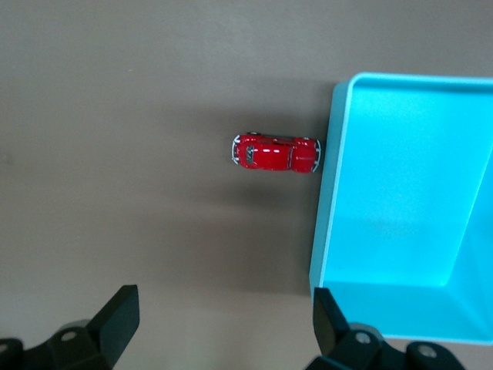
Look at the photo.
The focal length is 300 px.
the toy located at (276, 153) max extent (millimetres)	118
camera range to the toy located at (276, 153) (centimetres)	37.1
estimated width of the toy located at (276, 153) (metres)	0.046
